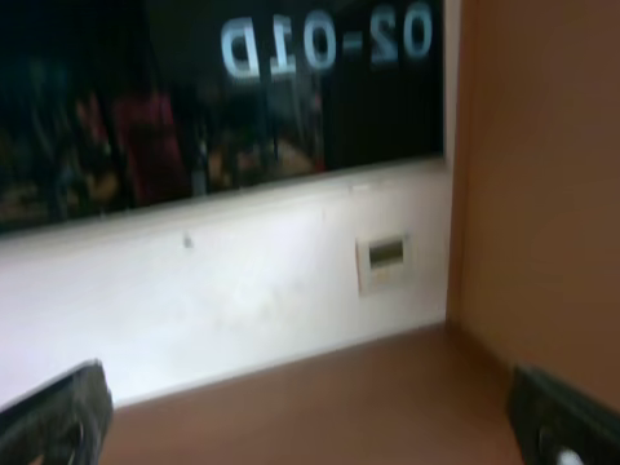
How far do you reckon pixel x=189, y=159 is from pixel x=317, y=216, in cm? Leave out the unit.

27.5

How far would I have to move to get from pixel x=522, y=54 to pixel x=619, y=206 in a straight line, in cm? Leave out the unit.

29.3

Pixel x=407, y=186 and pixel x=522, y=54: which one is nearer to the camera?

pixel x=522, y=54

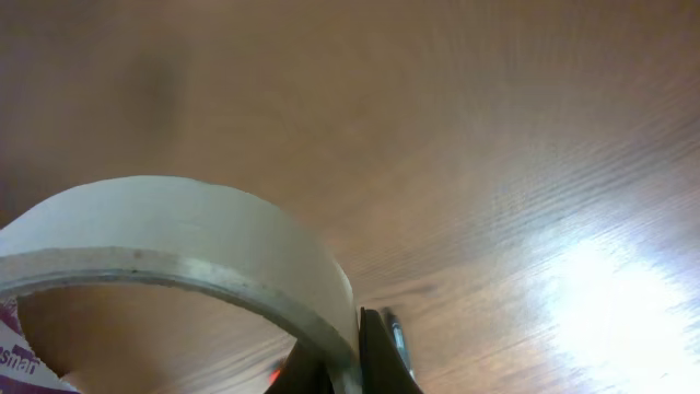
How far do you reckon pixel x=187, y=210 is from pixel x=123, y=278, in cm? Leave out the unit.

1.7

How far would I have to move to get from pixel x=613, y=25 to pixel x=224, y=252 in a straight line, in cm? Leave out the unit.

28.2

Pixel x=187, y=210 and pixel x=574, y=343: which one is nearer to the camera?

pixel x=187, y=210

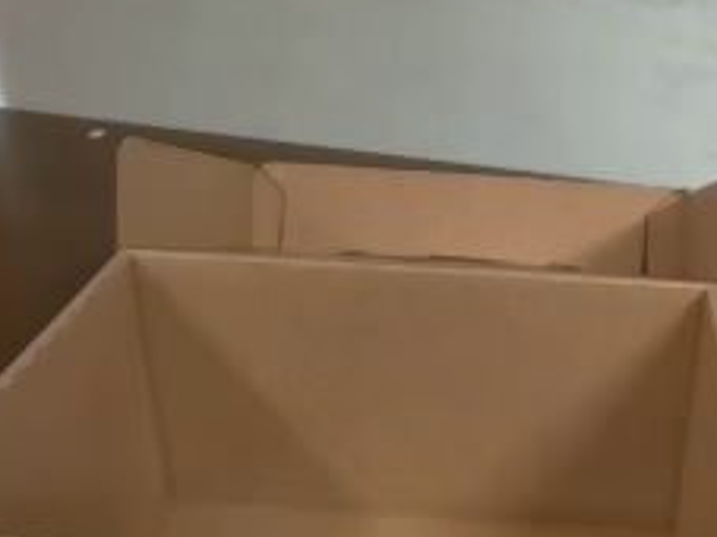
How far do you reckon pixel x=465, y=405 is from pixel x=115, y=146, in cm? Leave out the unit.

43.4

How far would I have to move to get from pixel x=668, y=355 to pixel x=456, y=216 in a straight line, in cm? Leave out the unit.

15.8

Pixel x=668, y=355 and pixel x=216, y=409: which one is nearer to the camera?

pixel x=668, y=355

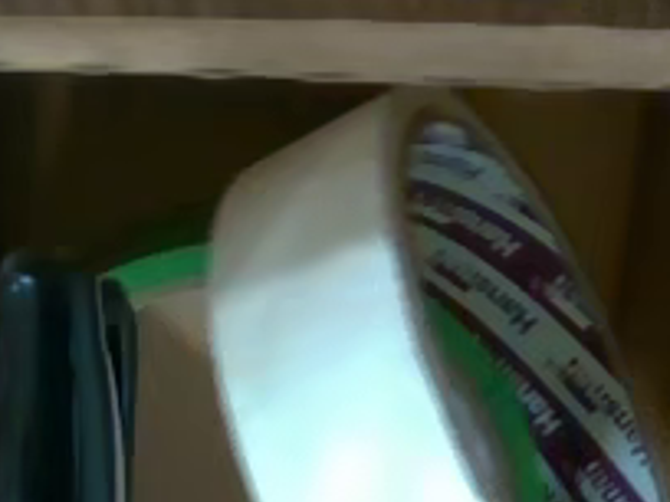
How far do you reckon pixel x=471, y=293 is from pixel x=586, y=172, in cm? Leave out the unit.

5.5

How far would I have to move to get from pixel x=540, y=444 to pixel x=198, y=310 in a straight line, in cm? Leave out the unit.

6.5

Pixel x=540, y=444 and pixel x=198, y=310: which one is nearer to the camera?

pixel x=540, y=444

